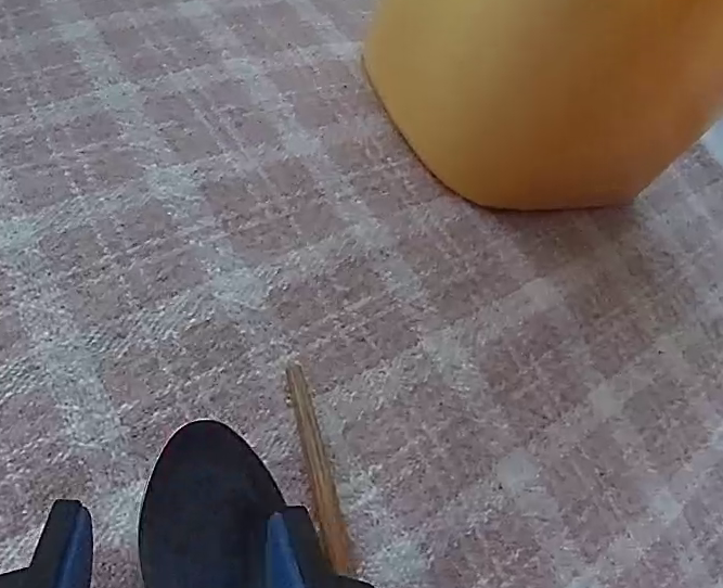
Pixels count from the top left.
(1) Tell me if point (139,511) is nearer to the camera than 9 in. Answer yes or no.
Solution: yes
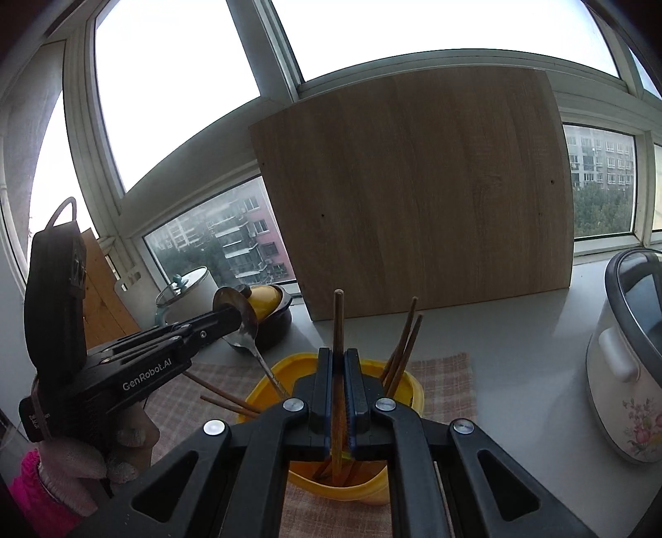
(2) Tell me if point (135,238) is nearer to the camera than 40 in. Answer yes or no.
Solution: yes
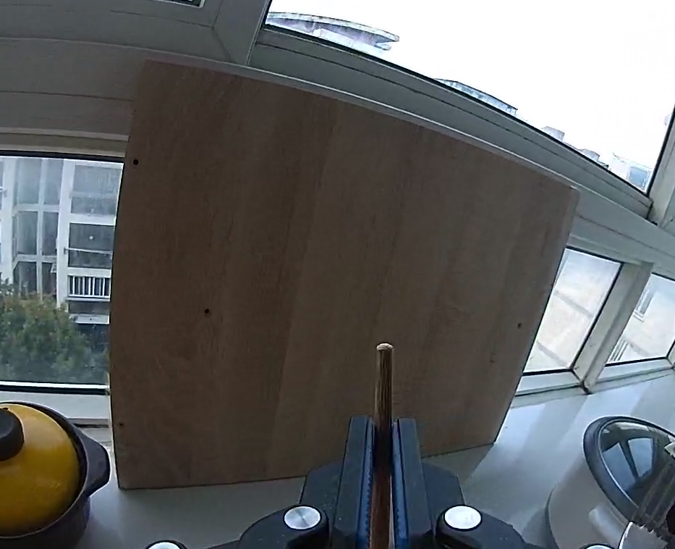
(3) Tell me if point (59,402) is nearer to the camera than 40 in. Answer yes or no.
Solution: yes
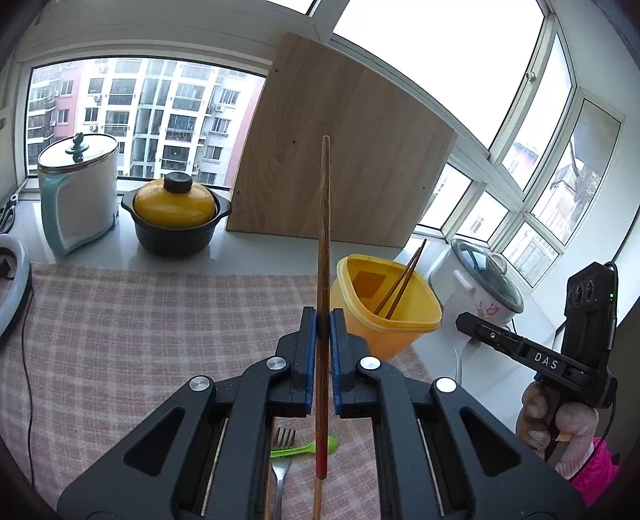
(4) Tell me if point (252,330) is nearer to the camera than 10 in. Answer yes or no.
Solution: no
